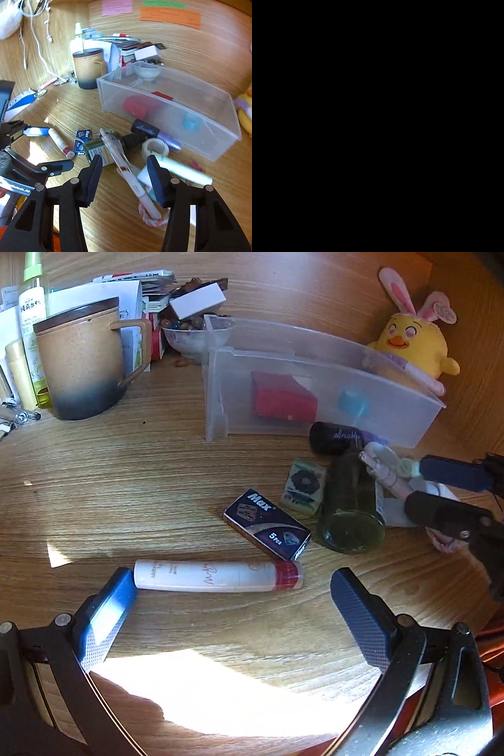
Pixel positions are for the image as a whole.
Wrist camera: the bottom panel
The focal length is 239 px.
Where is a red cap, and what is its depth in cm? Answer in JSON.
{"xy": [288, 575], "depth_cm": 11.0}
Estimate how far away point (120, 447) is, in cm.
17.5
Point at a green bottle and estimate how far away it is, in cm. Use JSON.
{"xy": [350, 504], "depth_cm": 11.3}
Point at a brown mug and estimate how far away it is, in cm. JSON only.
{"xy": [79, 368], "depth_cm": 15.3}
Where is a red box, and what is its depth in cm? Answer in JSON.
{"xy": [282, 399], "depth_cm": 16.8}
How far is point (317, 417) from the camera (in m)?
0.186
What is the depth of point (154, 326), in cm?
23.7
